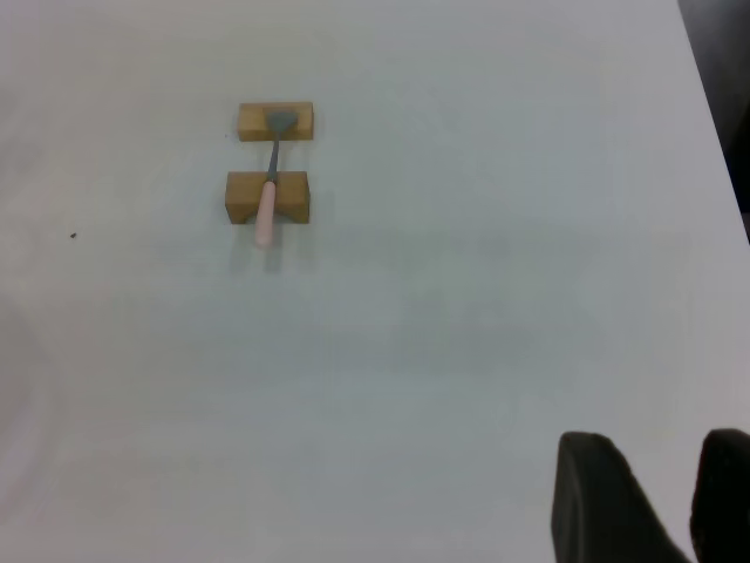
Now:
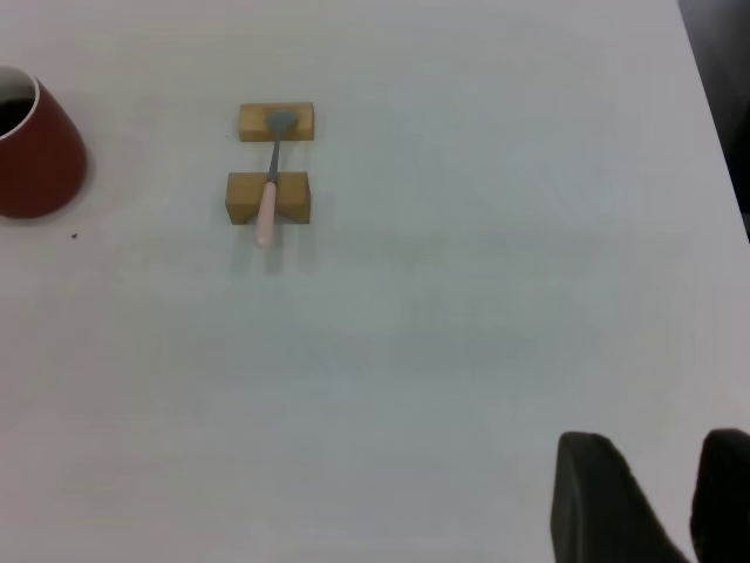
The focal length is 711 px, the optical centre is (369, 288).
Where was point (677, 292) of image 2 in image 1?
[678, 292]
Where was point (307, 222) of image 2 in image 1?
[306, 221]
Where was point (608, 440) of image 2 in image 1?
[609, 440]
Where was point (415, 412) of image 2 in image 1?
[415, 412]
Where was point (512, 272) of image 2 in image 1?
[512, 272]
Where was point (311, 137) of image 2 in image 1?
[310, 137]
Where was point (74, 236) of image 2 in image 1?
[73, 235]
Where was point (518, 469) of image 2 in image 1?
[518, 469]
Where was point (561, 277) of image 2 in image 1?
[562, 276]
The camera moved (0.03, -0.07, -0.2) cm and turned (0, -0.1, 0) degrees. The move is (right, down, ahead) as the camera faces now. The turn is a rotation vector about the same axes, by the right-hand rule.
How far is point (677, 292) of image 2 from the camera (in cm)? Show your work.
Same point in image 1: (678, 292)
Lens distortion: small
Without the rotation = (678, 292) rotated by (0, 0.1, 0) degrees = (679, 292)
Disparity in x = 679 - 677 = 2 px, too small to triangulate
Depth ≈ 52.3 cm
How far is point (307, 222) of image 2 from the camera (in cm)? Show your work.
Same point in image 1: (306, 221)
Lens distortion: small
Without the rotation = (306, 221) rotated by (0, 0.1, 0) degrees = (307, 221)
Disparity in y = 221 - 222 = -1 px, too small to triangulate
Depth ≈ 55.6 cm
